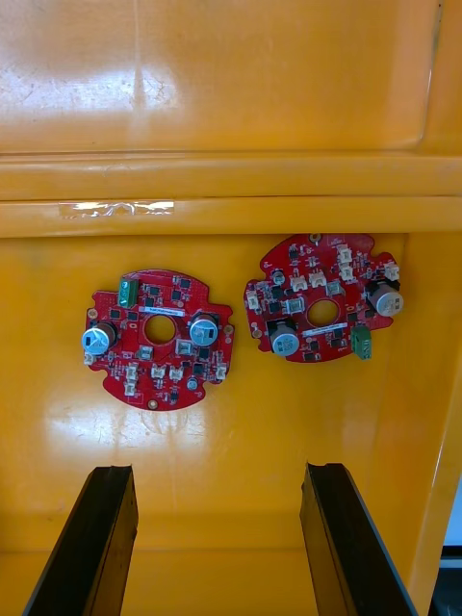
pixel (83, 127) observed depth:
20.3cm
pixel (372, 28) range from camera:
18.8cm
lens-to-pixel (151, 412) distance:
26.4cm
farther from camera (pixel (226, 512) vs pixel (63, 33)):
pixel (226, 512)
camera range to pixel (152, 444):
27.4cm
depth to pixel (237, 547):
31.1cm
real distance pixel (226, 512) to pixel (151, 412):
11.0cm
